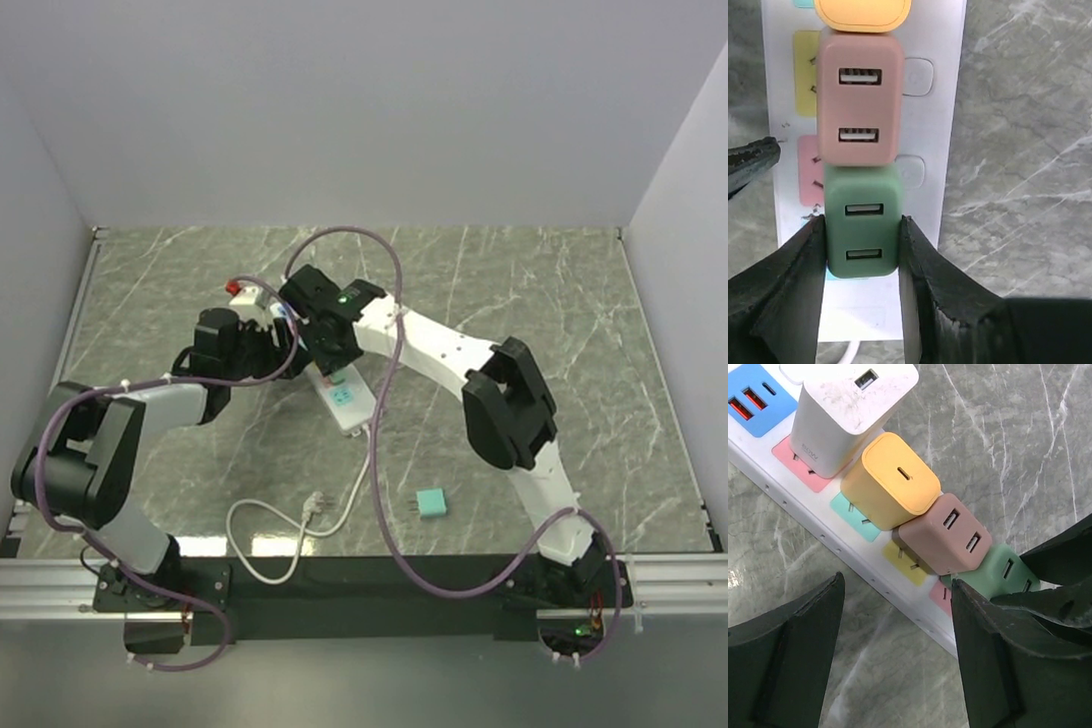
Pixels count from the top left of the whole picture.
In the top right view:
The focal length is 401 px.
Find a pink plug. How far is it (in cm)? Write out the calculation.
Pixel: (860, 102)
Endpoints: (860, 33), (860, 166)
Size in pixels = 166 - 33 = 133 px
True size ≈ 4.0 cm
Distance = focal length × true size / size in pixels = 401 × 4.0 / 133 = 12.1 cm
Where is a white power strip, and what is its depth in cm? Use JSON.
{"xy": [944, 138], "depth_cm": 17.4}
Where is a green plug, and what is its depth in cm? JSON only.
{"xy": [863, 218], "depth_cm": 13.2}
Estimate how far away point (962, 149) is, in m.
0.21
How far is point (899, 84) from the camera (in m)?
0.12
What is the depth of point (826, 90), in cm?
11.8
